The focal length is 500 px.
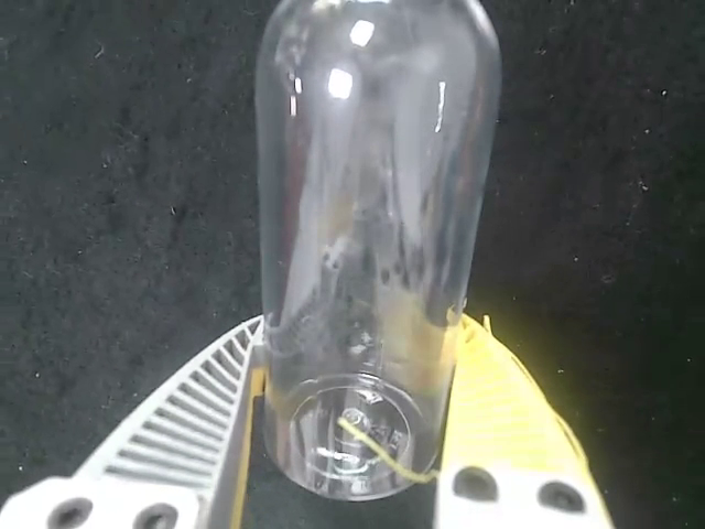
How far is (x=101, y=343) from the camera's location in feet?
0.650

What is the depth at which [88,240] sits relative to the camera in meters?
0.198

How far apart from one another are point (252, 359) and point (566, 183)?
0.398 ft

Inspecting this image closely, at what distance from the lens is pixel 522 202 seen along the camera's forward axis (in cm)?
17.1

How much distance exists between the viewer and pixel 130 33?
0.632 feet

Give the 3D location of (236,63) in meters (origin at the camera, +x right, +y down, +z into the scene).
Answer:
(-0.038, -0.072, 0.186)

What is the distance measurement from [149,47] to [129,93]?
1.9 centimetres

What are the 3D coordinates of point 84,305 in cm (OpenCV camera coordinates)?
(-10.1, 1.9, 19.9)

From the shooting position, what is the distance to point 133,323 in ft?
0.642

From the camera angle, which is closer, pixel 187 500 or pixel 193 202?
pixel 187 500

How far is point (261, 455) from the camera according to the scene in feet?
0.615

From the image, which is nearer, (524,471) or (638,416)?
(524,471)

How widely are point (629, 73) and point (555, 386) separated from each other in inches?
4.20

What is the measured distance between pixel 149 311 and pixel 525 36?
0.554 feet

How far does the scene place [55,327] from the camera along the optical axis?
0.201 m

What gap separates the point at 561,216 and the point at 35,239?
0.199 meters

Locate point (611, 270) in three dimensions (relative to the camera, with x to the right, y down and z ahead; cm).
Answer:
(9.1, 0.4, 16.7)

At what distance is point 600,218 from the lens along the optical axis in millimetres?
167

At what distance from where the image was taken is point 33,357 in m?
0.203

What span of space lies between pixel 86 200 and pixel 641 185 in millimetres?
202
